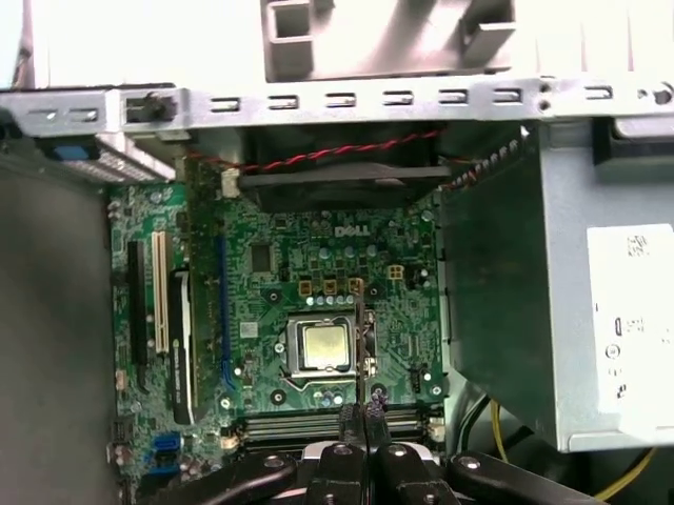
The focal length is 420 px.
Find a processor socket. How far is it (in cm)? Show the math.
Position in the image: (319, 337)
Edge pixels: (321, 312), (321, 378)
Size in pixels = 378 - 312 = 66 px
True size ≈ 4.8 cm
Distance = focal length · true size / size in pixels = 420 · 4.8 / 66 = 30.5 cm
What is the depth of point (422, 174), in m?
0.174
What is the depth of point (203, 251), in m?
0.265
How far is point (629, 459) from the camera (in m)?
0.269
